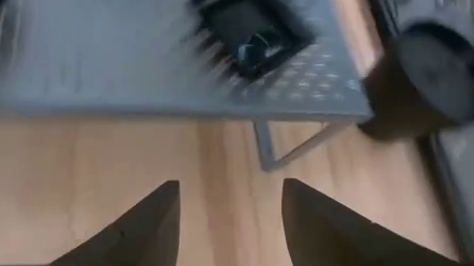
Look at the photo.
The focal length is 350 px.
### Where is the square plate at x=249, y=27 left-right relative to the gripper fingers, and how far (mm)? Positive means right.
+18

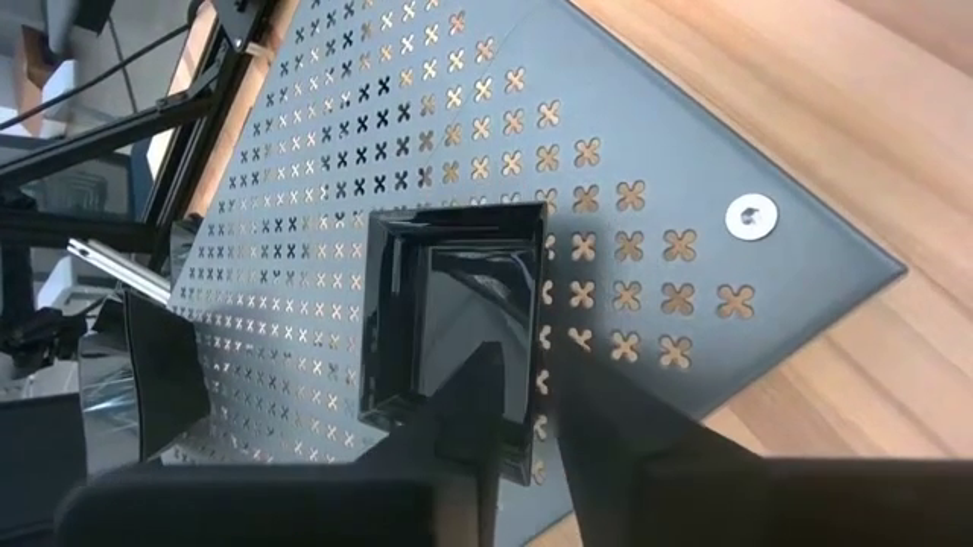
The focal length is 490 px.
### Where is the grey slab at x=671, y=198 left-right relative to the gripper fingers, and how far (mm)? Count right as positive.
+28

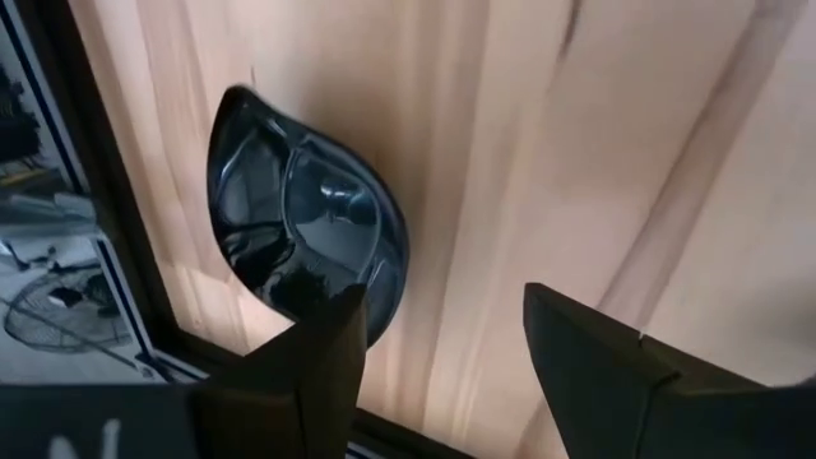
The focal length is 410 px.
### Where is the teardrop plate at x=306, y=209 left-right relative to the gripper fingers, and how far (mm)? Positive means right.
-49

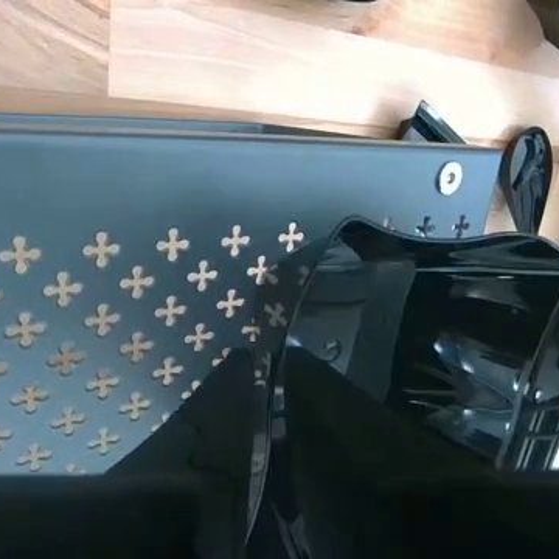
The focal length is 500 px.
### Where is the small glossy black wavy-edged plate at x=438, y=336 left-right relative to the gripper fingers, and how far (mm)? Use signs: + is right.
+49

